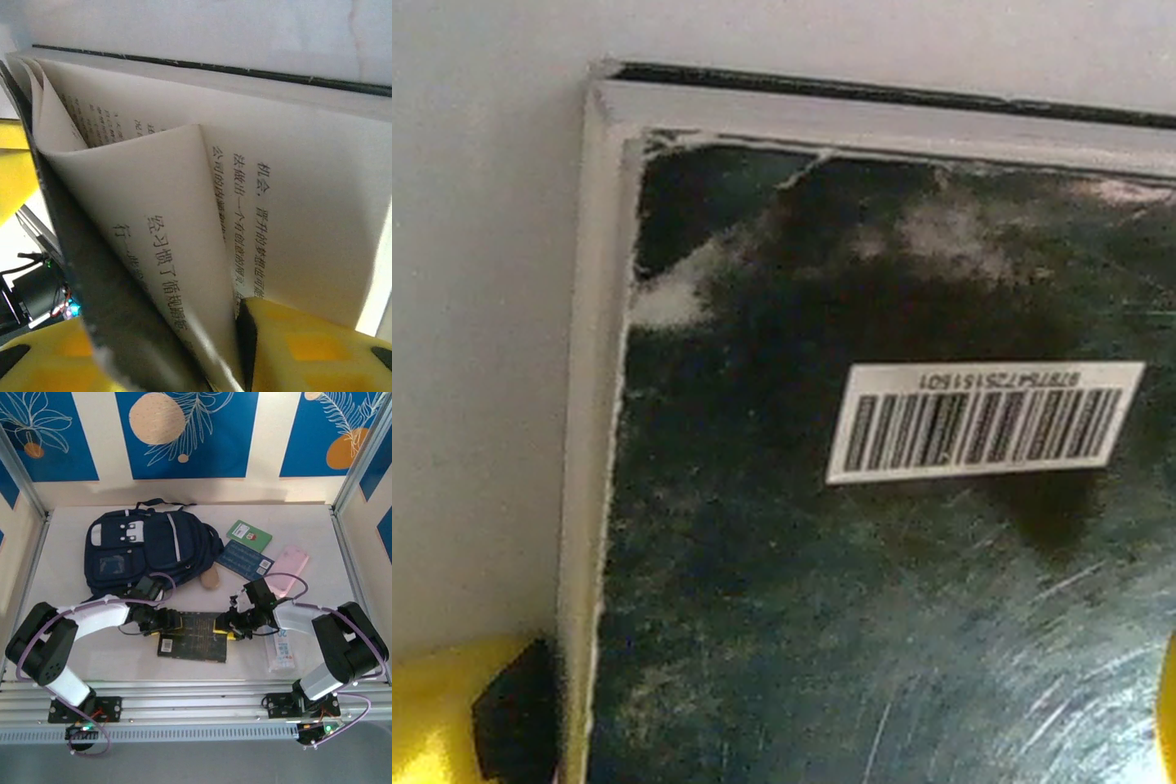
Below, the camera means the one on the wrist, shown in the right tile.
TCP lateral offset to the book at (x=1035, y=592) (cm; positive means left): -1.6
